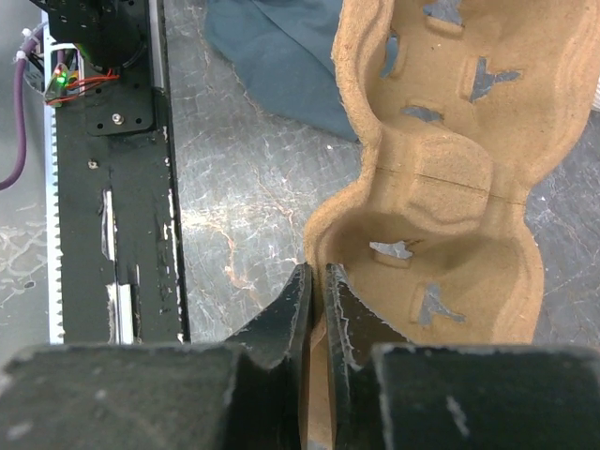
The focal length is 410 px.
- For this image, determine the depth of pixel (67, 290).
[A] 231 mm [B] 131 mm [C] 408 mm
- C
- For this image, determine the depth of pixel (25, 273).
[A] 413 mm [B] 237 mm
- A
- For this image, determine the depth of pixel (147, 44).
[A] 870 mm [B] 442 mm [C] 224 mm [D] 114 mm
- B
